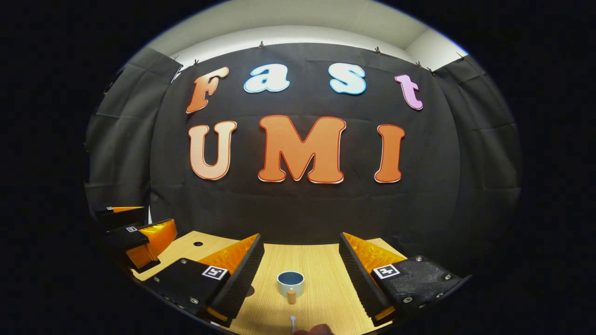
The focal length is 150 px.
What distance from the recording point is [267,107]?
0.58 m

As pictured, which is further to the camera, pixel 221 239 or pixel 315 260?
pixel 221 239

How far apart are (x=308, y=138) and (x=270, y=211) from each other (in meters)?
0.39

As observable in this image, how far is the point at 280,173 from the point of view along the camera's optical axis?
60.5cm

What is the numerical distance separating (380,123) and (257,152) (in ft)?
1.85

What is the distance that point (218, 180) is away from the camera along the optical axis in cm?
61.7

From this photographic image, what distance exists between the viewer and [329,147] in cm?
58.5

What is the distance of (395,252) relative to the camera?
47.6cm

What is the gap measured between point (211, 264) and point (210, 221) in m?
0.73

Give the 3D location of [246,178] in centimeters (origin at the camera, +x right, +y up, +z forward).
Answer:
(-22.8, -3.3, 61.3)

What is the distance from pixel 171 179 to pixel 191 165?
0.15m

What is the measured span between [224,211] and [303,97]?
70.8 cm

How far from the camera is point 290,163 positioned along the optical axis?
0.60 meters

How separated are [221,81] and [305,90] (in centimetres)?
45.8

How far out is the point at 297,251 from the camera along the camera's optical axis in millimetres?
592

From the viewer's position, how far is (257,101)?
0.58 metres

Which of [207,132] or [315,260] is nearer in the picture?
[315,260]

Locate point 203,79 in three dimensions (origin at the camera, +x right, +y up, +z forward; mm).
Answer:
(-551, 606, 563)

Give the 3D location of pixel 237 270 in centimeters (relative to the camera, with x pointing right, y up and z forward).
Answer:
(-4.2, -7.7, 7.4)

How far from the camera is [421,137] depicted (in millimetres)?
573

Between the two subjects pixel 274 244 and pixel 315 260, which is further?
pixel 274 244
